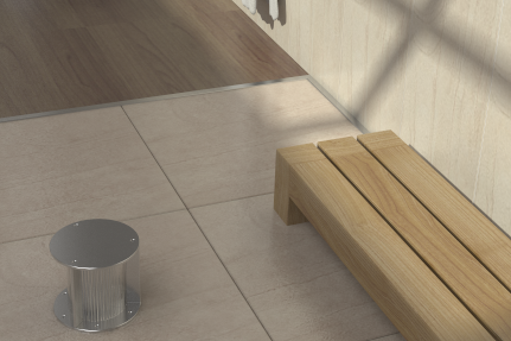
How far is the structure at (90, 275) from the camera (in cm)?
180.5
